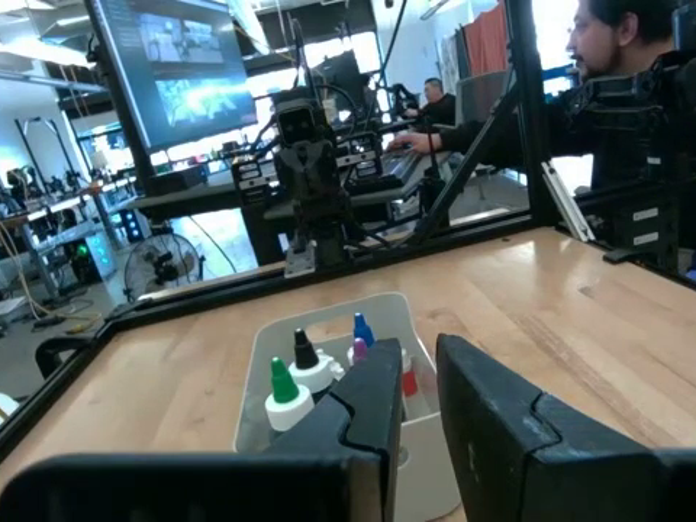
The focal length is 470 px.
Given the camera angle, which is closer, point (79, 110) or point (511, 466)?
point (511, 466)

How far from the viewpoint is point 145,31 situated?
3.887 feet

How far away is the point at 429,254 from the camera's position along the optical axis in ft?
2.52

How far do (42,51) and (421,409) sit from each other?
5634 mm

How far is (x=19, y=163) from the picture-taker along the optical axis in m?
4.64

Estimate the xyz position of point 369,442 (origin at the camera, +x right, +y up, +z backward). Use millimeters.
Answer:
(3, -24, -61)

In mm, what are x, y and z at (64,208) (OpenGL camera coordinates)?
(-2604, 487, -4435)

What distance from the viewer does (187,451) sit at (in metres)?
0.42

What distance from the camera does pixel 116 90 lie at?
1107 millimetres

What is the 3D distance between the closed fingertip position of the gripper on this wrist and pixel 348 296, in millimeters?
577

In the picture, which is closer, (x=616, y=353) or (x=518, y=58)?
(x=616, y=353)

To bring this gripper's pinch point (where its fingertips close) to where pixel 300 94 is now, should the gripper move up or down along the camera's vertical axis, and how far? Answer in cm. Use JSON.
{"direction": "up", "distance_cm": 23.9}

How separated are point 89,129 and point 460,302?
5223 millimetres

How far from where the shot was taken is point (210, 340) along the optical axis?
25.71 inches

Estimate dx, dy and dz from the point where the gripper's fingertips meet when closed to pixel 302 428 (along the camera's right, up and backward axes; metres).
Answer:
(-0.022, -0.003, 0.044)

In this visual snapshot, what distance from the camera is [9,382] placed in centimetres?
286.5

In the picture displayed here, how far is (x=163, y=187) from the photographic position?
1281 mm

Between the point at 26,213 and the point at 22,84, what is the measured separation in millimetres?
1558

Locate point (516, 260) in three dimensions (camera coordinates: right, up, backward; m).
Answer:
(0.241, 0.001, -0.658)

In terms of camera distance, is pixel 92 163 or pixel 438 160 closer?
pixel 438 160

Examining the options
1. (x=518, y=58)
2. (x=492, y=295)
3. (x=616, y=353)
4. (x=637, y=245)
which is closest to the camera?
(x=616, y=353)

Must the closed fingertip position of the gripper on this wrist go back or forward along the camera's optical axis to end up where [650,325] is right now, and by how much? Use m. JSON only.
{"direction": "forward", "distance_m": 0.317}

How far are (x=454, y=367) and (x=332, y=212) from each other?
67.1 centimetres

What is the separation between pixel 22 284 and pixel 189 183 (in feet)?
12.74

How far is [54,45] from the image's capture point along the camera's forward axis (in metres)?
4.75

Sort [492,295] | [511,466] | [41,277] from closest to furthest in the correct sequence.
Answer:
[511,466] → [492,295] → [41,277]

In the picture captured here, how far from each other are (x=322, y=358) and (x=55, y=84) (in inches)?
216.82
